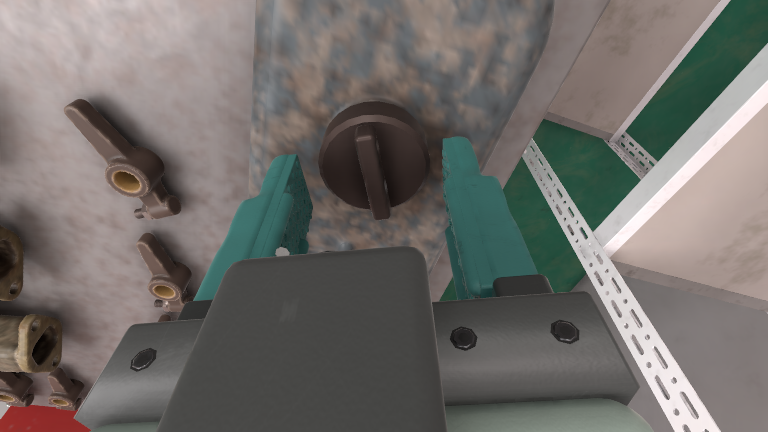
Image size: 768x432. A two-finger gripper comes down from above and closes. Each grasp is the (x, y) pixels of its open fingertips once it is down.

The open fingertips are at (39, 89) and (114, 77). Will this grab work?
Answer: No

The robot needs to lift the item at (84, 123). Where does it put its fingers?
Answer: [[102, 162], [168, 153]]

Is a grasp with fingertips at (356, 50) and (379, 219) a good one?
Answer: Yes

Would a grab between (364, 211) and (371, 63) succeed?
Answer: Yes

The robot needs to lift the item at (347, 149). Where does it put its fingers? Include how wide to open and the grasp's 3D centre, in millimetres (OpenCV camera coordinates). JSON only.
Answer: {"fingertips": [[296, 144], [451, 151]], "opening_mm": 70, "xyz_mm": [-4, -31, 170]}

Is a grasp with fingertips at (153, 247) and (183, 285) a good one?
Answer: No

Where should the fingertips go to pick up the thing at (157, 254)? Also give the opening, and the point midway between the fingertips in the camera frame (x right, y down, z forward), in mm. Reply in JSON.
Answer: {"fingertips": [[140, 267], [197, 266]], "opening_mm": 50, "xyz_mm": [-189, 45, 329]}

